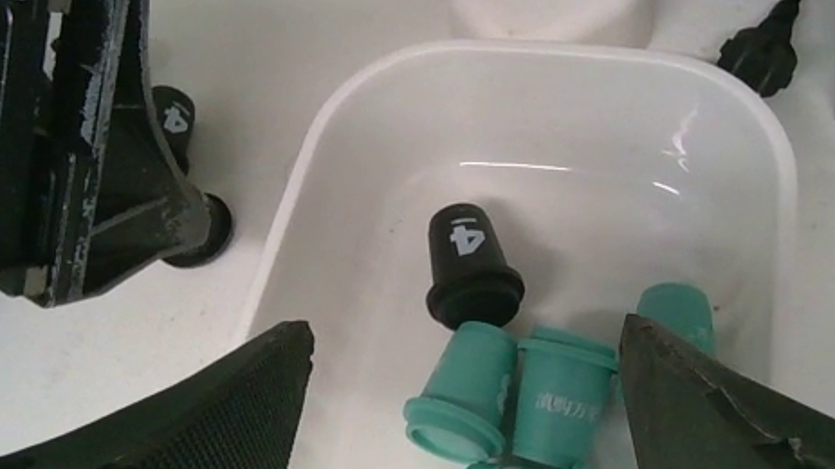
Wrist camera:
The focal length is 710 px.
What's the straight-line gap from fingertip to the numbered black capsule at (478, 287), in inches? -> 4.2 inches
